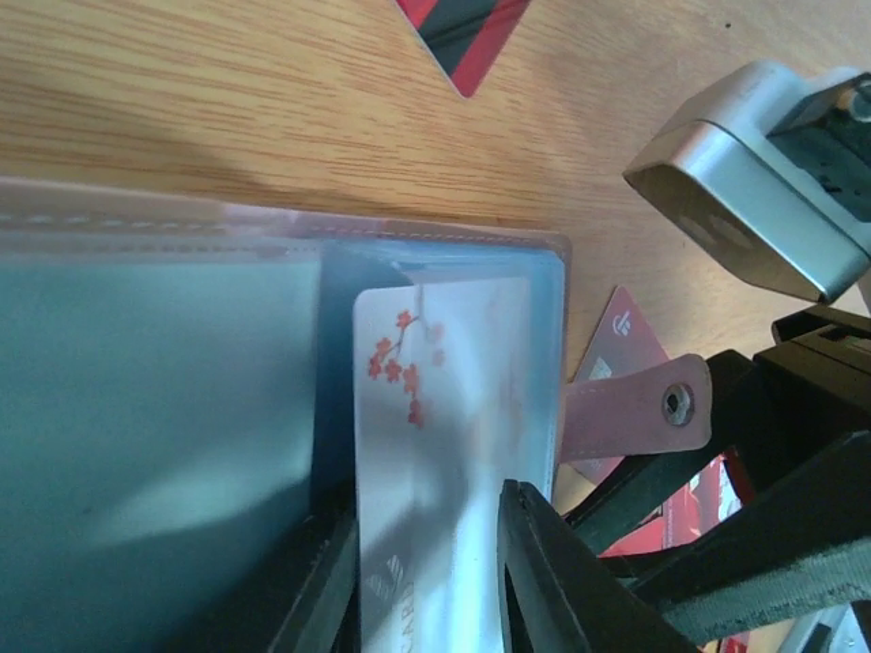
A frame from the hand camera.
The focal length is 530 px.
Going from the bottom of the image toward the top, which do you get to later: the white blossom-printed credit card located at x=440, y=347 or the red VIP card located at x=464, y=33? Answer: The red VIP card
Suppose the image is mirrored across its horizontal midline. Is the card holder located at x=177, y=353 then left or right of centre? Answer: Left
